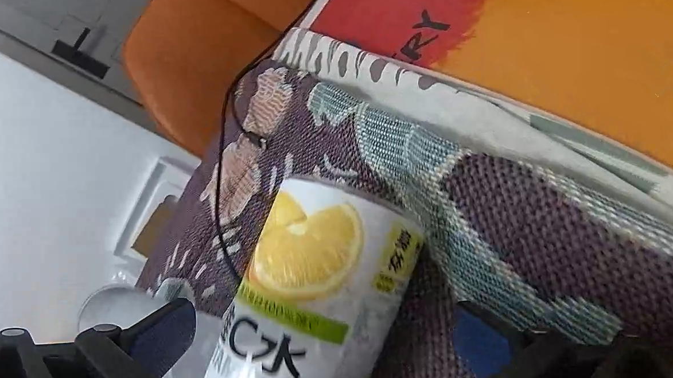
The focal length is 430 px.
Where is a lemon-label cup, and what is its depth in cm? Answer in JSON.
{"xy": [311, 315], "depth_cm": 13.1}
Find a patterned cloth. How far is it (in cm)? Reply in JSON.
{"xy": [521, 240], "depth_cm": 12.4}
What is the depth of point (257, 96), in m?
0.366
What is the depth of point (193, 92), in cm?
59.1
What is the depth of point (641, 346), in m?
0.068
